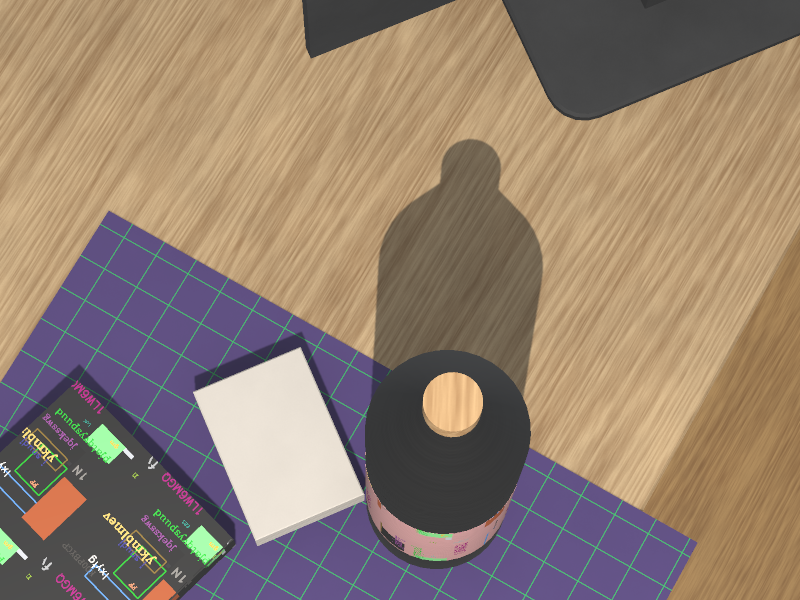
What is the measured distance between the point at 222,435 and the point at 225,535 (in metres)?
0.062

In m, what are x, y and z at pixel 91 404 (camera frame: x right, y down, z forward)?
(-0.191, 0.065, 1.436)

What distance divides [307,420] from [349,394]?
4.3cm

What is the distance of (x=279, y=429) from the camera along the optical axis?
143.3cm

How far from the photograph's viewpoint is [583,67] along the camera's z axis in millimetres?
1511

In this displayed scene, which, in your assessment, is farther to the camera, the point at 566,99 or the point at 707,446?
the point at 707,446

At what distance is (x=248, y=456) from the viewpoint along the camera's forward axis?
1429 mm

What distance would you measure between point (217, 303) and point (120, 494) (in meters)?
0.141

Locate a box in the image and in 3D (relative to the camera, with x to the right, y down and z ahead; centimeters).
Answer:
[279, 446], at (-7.5, 9.1, 143.1)

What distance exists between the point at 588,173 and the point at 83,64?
33.8 centimetres

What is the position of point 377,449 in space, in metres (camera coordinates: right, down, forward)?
(-0.012, 0.078, 1.213)

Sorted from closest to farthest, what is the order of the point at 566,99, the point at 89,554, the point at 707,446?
the point at 89,554 < the point at 566,99 < the point at 707,446

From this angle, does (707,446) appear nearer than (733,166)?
No

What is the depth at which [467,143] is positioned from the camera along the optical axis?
59.37 inches

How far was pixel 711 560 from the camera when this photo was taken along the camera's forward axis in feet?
7.517

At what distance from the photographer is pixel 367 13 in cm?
139.1

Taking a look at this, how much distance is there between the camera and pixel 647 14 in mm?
1520

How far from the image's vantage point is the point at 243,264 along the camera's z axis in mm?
1487
